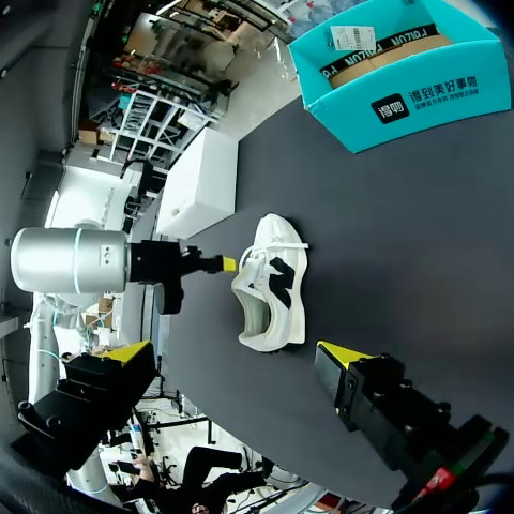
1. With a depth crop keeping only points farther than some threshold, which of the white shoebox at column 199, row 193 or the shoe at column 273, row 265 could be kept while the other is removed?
the white shoebox
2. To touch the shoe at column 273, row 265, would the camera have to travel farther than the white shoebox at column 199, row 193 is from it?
no
